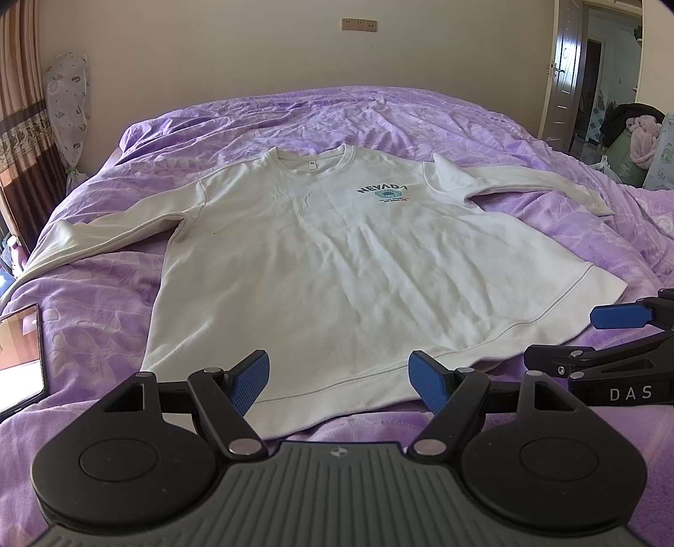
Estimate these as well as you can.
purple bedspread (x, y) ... (379, 122)
